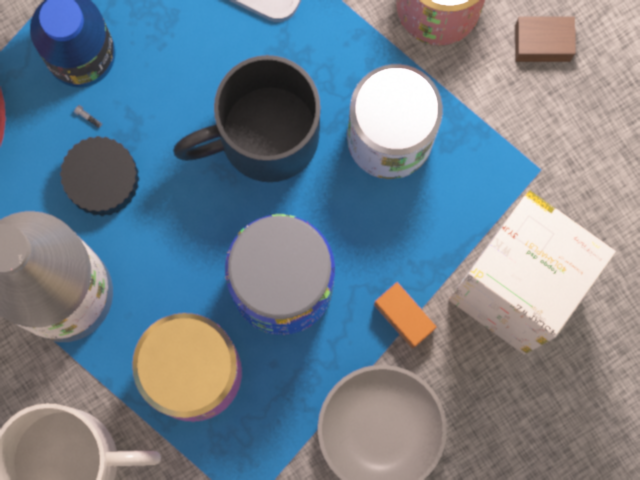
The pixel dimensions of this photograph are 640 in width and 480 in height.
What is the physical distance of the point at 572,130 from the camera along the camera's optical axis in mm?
1529

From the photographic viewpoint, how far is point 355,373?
148.0 cm

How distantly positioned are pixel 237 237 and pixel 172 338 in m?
0.085

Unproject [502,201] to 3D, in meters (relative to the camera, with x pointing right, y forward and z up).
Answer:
(0.141, 1.521, 0.030)

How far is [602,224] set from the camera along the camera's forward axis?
152.1cm

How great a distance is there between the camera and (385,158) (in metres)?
1.424

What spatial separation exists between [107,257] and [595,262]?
0.398 meters

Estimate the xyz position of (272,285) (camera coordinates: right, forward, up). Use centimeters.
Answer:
(-3.3, 138.0, -3.2)

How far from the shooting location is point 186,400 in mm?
1392

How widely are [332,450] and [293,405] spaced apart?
0.156ft

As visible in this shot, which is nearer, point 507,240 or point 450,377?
point 507,240

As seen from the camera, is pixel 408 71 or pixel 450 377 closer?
pixel 408 71

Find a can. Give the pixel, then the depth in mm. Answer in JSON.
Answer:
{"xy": [187, 367], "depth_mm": 1395}

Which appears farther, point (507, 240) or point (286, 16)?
point (286, 16)

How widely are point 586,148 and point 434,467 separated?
0.275 m

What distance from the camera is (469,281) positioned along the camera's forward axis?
134.7 centimetres

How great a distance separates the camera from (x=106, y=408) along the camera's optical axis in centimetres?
150.2

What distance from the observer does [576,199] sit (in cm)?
152.3
